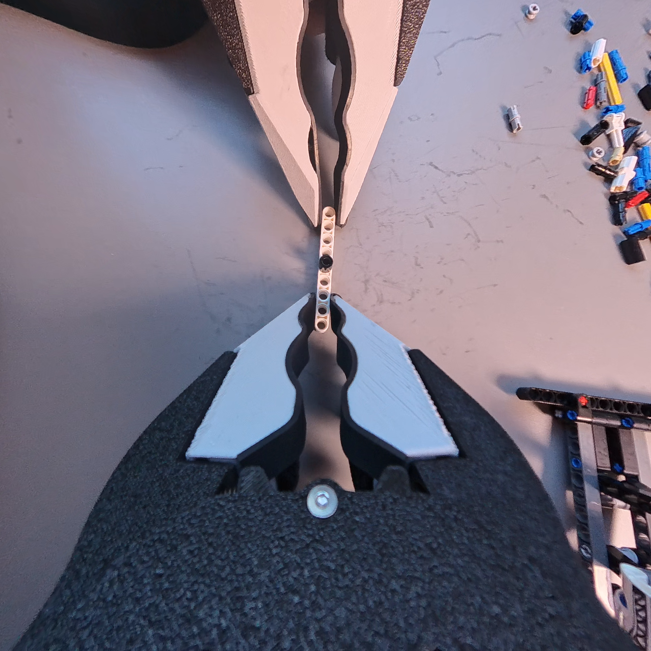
I want the depth gap: how far behind the point at <17, 193> is the point at <611, 80>?
about 3.8 centimeters
Tell me the distance from the viewpoint to the black pin at <325, 261>.
about 14.7 centimeters
If I'm looking through this camera, how far away is the point at <139, 212>?
about 15.4 centimeters
I'm trying to tell which is farther from the camera, the point at <578, 341> or the point at <66, 381>.
the point at <578, 341>
What's the z-distance of the point at <420, 167> from the camera?
about 17.2 centimeters
Find the depth of the point at <118, 131>.
about 15.9 centimeters
The point at <611, 80> and the black pin at <325, 261>: distance?
about 24.2 centimeters
